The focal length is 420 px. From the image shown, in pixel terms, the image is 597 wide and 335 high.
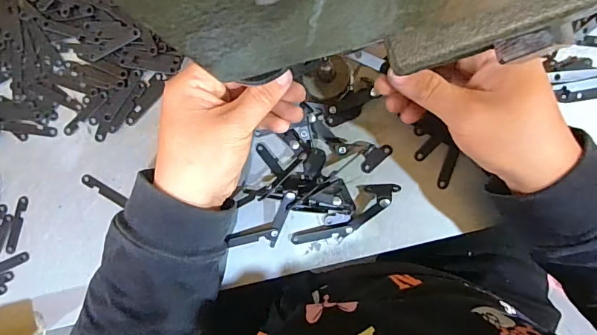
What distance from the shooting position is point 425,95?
0.26 meters

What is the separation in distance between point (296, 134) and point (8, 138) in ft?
0.84

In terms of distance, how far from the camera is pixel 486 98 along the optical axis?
9.42 inches

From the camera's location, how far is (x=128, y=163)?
363mm

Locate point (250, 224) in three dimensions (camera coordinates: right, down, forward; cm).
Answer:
(-4.0, 4.8, 35.3)

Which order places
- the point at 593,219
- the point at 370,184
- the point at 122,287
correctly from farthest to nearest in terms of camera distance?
the point at 370,184 > the point at 122,287 > the point at 593,219

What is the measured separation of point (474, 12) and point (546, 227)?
0.18 metres

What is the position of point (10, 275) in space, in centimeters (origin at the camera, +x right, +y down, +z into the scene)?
(-25.6, 9.6, 37.1)

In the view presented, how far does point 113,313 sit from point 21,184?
0.576 feet

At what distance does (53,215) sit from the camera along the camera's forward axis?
367mm

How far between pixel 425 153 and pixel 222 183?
0.554ft

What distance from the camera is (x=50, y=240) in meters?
0.37

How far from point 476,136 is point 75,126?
0.32 metres

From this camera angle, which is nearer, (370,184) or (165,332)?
(165,332)

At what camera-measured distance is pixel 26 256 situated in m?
0.37

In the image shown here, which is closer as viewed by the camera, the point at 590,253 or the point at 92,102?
the point at 590,253

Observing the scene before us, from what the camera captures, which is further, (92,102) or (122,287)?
(92,102)

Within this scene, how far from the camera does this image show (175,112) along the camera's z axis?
0.865 feet

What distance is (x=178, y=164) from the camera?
0.26 meters

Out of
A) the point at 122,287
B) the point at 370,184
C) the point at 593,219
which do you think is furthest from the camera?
the point at 370,184

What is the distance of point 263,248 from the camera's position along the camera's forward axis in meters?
0.35

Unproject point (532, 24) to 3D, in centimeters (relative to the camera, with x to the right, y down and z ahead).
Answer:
(7.9, -4.8, 14.1)

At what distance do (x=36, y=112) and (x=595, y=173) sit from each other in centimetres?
42.5
